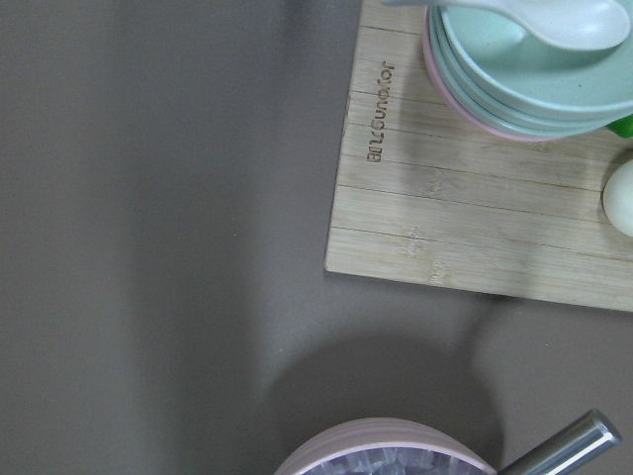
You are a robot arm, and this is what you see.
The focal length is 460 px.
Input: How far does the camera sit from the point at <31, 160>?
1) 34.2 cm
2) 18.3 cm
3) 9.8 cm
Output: 1)
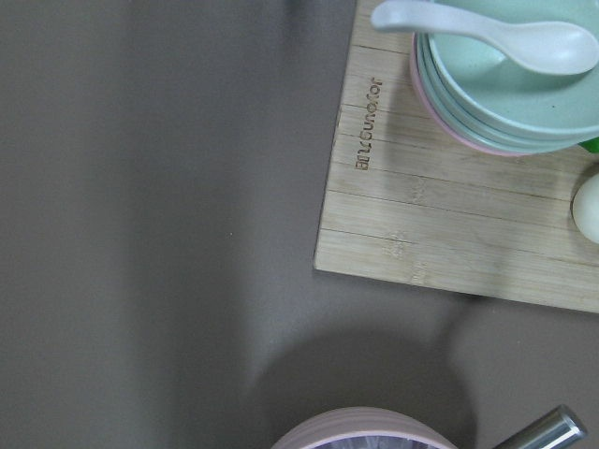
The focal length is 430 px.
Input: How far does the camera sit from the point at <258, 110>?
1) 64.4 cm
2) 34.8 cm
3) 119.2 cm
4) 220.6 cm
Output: 2)
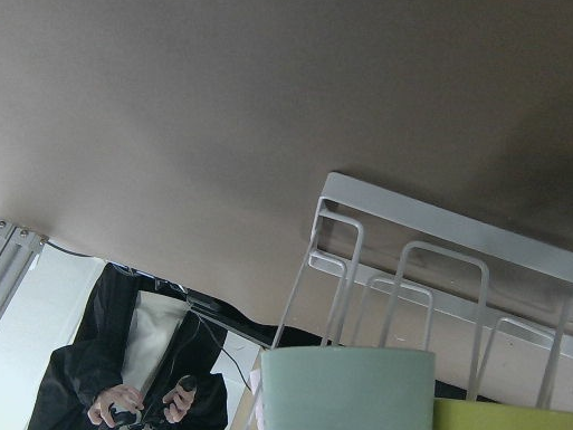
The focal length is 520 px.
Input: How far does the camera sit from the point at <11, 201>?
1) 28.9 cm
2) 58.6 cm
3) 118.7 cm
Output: 2)
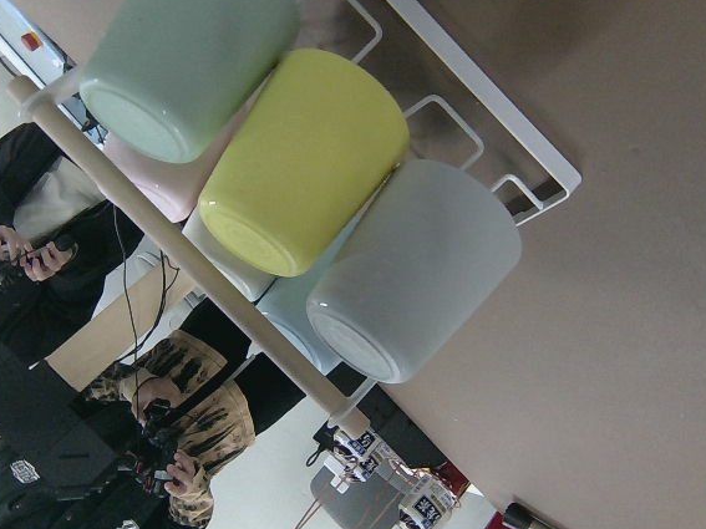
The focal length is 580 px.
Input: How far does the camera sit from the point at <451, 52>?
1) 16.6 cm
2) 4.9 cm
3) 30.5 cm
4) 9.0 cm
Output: 3)
